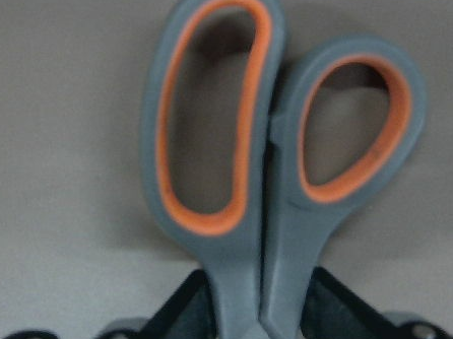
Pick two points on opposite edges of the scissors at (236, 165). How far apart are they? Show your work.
True size ≈ 6.4 cm
Edges: (142, 122), (346, 217)
Size in pixels = √((346 - 142)² + (217 - 122)²) = 225 px
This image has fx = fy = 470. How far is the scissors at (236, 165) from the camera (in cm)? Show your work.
Distance = focal length × true size / size in pixels = 470 × 6.4 / 225 = 13.4 cm
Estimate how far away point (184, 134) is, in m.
0.142
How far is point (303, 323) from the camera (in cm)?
14.3
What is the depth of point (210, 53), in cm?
13.8
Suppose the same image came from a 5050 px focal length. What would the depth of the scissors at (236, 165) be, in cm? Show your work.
Distance = focal length × true size / size in pixels = 5050 × 6.4 / 225 = 143.6 cm
